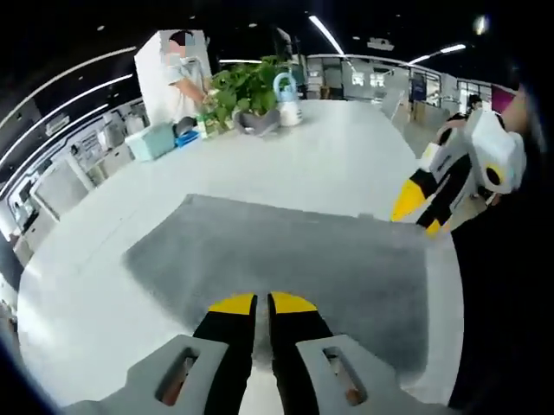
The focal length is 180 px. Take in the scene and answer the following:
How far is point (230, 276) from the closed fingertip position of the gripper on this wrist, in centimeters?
6.8

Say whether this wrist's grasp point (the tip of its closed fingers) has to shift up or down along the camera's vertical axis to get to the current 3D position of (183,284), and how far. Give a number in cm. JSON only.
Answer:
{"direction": "down", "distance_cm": 3.2}

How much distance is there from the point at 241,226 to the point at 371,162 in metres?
0.303

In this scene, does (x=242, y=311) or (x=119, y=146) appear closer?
(x=242, y=311)

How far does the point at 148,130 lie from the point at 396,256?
807 millimetres

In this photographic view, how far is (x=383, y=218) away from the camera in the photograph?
0.215 metres

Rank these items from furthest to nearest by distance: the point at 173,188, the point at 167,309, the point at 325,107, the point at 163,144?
the point at 325,107
the point at 163,144
the point at 173,188
the point at 167,309

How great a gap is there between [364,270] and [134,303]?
10.41 inches

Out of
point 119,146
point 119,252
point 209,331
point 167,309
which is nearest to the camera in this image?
point 209,331

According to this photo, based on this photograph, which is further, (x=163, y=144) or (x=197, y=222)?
(x=163, y=144)

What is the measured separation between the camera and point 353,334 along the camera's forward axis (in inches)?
4.29

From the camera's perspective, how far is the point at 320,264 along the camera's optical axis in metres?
0.174

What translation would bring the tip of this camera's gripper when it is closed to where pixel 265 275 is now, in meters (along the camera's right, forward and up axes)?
(-0.001, 0.049, -0.014)

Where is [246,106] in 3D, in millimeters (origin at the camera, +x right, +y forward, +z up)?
(-77, 555, 355)

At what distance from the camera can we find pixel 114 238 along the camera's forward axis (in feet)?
0.865

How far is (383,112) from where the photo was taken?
859 mm

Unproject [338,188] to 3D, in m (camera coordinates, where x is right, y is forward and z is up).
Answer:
(0.114, 0.281, 0.035)

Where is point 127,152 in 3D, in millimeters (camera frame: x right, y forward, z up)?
(-1927, 1869, 791)

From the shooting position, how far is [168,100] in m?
2.368

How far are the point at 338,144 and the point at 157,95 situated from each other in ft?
11.401

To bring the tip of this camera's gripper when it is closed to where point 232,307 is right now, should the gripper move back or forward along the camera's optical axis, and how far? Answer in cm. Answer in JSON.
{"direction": "back", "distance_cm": 3.7}

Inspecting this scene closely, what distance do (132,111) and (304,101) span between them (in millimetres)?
5997

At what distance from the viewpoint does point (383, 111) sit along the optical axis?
90.5cm

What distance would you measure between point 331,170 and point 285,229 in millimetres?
176

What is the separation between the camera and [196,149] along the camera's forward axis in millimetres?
593

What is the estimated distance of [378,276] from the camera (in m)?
0.146

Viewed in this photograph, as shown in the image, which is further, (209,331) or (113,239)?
(113,239)
